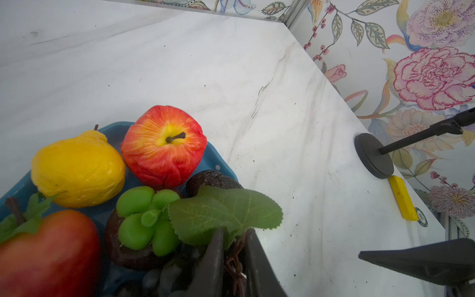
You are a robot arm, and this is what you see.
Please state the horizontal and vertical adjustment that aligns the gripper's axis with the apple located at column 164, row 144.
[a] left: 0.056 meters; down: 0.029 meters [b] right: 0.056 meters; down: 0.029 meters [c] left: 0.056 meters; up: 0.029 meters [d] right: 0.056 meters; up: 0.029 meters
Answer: [c]
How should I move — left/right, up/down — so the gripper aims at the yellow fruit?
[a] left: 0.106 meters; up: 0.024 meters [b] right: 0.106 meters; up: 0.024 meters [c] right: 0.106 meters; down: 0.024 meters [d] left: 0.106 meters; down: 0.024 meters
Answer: [a]
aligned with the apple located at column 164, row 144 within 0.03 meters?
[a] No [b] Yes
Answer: [a]
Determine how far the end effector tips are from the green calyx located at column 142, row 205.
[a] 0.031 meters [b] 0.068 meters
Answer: [b]
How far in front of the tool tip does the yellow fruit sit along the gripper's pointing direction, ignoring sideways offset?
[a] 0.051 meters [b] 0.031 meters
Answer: [b]
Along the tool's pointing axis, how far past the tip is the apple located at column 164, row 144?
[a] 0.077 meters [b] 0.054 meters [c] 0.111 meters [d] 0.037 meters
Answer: [b]
